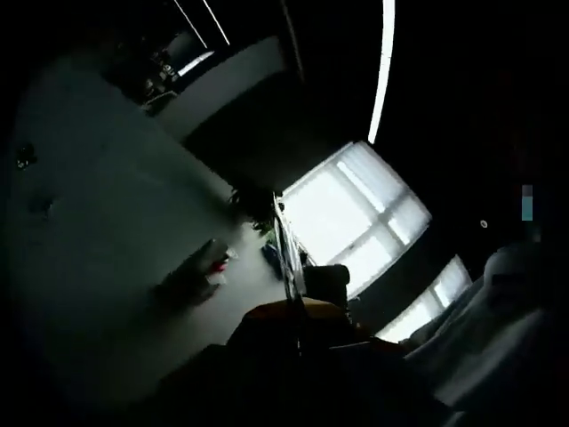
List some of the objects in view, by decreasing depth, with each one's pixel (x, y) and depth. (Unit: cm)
1. window: [352, 210]; 260.4 cm
2. green potted plant: [255, 204]; 109.3 cm
3. red object: [219, 266]; 33.9 cm

